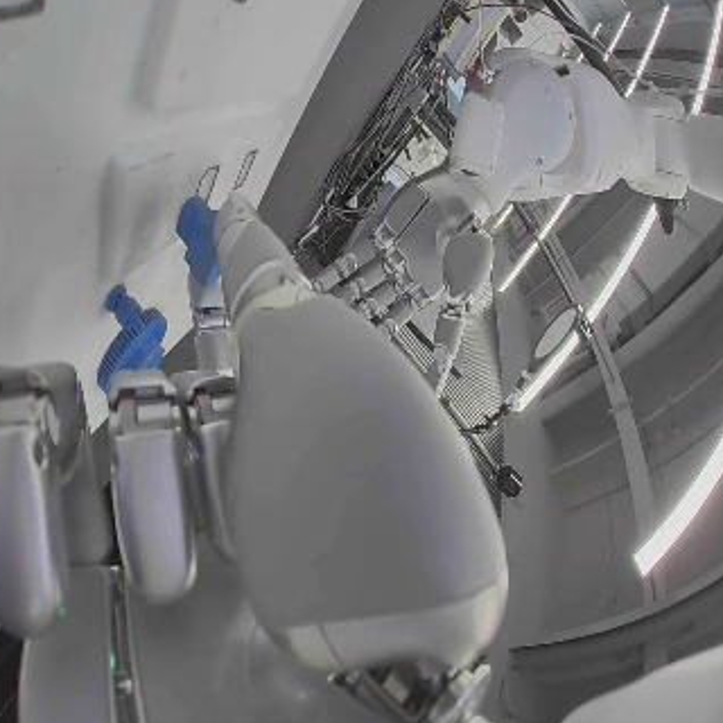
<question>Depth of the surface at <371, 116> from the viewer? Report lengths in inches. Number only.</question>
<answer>19.1</answer>
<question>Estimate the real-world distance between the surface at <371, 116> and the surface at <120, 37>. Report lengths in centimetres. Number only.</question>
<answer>52.8</answer>
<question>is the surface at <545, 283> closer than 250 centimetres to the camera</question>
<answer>No</answer>
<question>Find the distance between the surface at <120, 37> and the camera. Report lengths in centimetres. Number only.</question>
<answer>4.5</answer>
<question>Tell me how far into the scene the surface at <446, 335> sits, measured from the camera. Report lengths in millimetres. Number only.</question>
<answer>251</answer>
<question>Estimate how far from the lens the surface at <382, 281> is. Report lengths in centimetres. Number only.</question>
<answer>30.6</answer>
